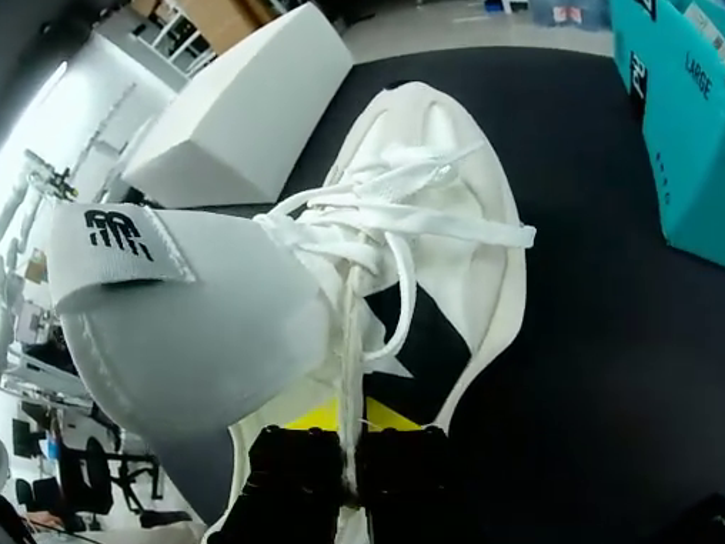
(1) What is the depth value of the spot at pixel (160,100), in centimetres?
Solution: 318.1
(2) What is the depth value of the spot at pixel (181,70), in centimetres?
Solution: 324.7
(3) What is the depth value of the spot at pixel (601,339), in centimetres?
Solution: 15.0
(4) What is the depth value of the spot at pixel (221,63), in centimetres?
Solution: 37.2
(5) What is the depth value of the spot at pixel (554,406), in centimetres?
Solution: 14.9
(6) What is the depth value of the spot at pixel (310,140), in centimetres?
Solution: 38.0
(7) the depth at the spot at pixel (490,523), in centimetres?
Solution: 13.2
